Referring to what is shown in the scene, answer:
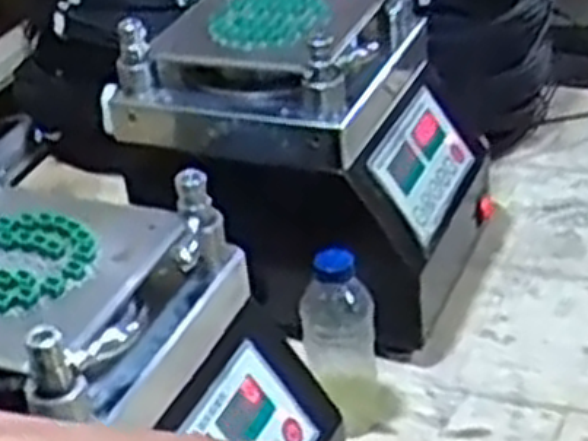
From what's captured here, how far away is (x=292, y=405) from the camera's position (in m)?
0.778

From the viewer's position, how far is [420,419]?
967mm

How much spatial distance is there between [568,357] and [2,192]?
0.533 m

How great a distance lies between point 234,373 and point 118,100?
355 millimetres

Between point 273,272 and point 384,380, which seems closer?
point 384,380

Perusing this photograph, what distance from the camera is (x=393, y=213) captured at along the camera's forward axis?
0.980 metres

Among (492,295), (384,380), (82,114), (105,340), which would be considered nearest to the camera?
(105,340)

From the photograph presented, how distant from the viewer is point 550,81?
4.613ft

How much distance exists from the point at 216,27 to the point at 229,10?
0.031 metres

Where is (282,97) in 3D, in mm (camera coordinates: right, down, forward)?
(-10, -105, 958)

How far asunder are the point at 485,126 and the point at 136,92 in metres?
0.467

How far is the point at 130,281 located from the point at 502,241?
574 mm

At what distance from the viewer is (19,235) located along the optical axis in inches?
29.00

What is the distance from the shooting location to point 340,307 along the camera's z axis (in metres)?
0.921

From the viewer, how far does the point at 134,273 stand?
705mm

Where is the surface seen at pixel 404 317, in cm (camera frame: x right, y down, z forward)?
(10.0, 8.8, 102.1)

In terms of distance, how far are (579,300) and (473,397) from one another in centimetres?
19.4

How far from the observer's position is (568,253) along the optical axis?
1.167 m

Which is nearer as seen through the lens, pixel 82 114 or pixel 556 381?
pixel 556 381

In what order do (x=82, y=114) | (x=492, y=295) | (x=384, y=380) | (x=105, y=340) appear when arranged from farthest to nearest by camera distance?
(x=82, y=114) → (x=492, y=295) → (x=384, y=380) → (x=105, y=340)

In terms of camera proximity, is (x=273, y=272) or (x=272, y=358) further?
(x=273, y=272)

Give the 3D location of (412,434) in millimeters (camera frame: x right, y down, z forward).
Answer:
(100, 182, 956)

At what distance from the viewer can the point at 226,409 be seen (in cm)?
74.5
